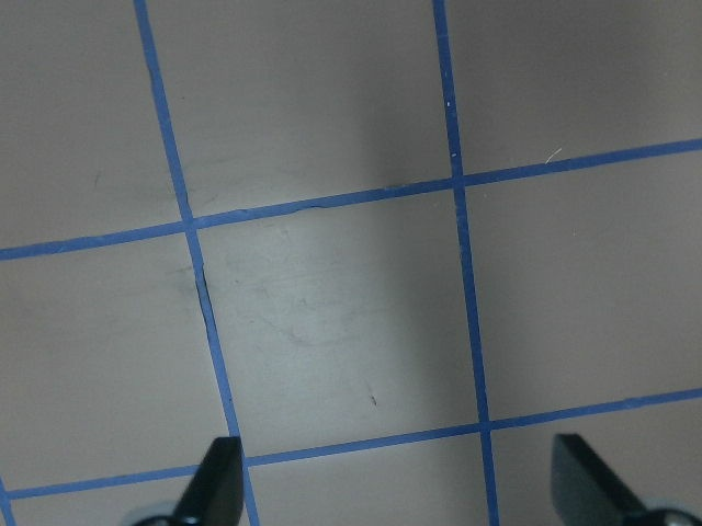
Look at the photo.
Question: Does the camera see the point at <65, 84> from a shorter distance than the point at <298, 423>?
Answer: Yes.

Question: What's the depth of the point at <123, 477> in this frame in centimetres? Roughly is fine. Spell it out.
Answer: Fifty centimetres.

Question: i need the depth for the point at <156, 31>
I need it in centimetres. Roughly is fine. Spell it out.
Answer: Forty-two centimetres.

